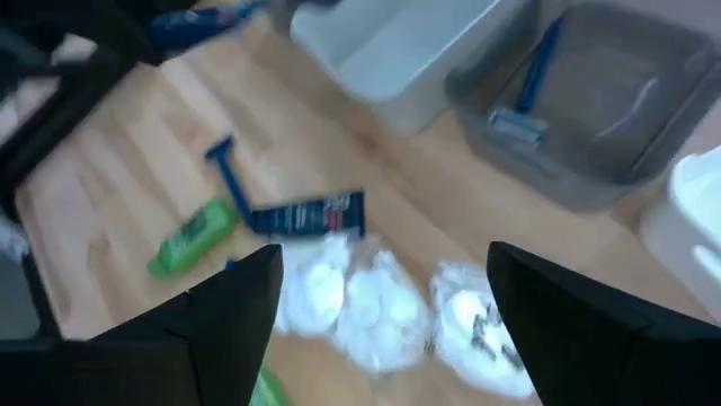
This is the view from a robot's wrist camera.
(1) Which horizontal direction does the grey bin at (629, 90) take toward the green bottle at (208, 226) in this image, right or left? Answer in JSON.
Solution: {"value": "left"}
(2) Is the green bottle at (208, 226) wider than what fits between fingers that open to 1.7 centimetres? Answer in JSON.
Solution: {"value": true}
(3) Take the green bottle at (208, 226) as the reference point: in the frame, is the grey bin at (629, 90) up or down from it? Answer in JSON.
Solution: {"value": "up"}
